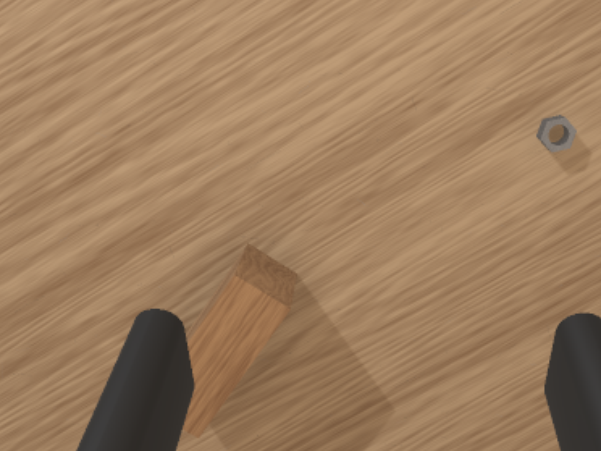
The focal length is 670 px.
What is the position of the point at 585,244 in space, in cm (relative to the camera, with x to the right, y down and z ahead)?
(18.2, 1.2, 41.6)

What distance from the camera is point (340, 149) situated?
0.408 metres

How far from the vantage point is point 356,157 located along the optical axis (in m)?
0.408

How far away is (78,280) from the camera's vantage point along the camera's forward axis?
0.444 meters

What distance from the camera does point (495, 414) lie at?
1.495 ft

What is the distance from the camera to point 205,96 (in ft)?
1.323

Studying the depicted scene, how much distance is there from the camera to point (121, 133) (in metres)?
0.414

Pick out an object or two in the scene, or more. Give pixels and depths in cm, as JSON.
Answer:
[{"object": "nut", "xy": [563, 141], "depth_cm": 39.1}]

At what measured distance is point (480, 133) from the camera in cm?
39.9

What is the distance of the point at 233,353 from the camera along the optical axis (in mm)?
393
